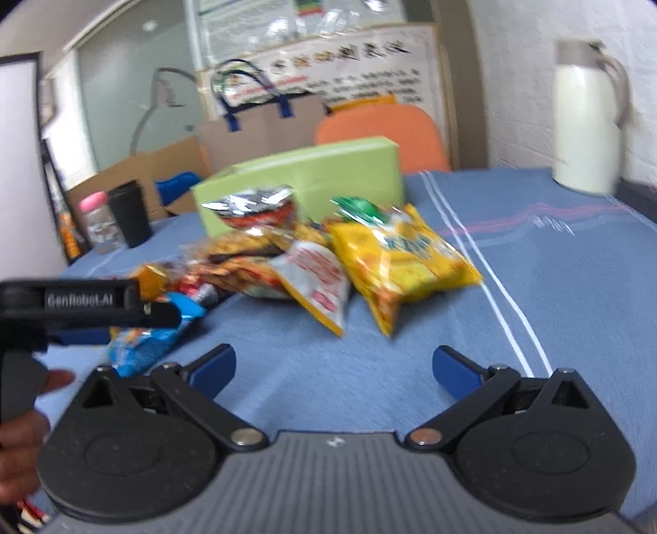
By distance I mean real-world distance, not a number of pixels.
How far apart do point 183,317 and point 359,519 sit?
0.240 meters

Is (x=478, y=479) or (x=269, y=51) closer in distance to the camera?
(x=478, y=479)

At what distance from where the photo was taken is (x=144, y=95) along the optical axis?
3.483 feet

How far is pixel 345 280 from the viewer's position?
24.3cm

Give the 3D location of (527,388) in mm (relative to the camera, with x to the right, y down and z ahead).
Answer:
(58, 35, 77)

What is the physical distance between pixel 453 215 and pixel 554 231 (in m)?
0.127

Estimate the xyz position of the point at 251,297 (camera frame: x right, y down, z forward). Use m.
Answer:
(-0.078, 0.020, 0.274)

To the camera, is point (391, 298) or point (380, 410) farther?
point (391, 298)

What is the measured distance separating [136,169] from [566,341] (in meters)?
0.838

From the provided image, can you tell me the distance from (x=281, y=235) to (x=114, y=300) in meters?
0.168

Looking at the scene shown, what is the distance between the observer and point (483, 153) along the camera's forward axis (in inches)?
40.96

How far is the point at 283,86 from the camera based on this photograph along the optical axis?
1.008m

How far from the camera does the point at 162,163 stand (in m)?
0.897

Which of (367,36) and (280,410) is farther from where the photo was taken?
(367,36)

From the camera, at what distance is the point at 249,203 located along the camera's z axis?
1.021ft

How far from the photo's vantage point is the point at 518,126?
72.5cm

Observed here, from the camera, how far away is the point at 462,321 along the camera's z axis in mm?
194

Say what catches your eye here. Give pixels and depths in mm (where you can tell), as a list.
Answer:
- white jug [585, 119]
- white-and-red packet [318, 281]: 223 mm
- yellow chip bag [405, 258]: 211 mm
